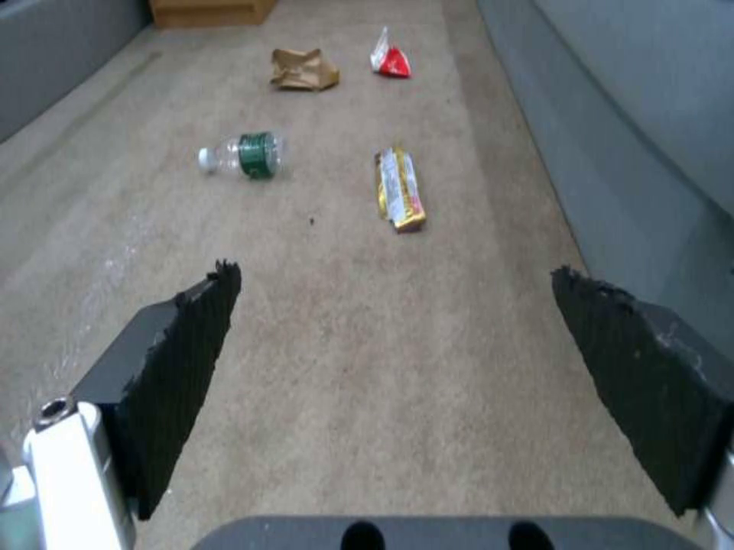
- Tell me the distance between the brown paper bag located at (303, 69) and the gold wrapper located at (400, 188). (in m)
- 0.483 meters
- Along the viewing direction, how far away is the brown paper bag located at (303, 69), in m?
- 0.965 meters
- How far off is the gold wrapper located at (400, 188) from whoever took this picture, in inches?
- 25.6 inches
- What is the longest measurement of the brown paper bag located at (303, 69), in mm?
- 170 millimeters
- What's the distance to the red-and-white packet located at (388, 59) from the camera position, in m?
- 1.013 meters
